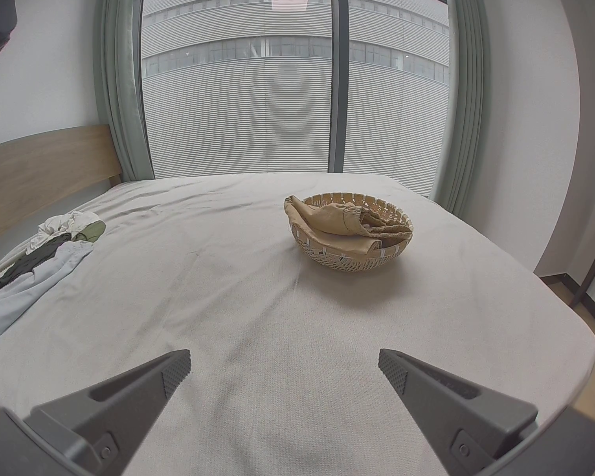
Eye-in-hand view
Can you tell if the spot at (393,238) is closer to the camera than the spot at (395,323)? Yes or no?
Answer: no
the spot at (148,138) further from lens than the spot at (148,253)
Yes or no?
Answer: yes
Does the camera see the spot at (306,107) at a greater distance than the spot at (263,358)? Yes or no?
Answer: yes
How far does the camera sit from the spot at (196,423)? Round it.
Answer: 15 cm
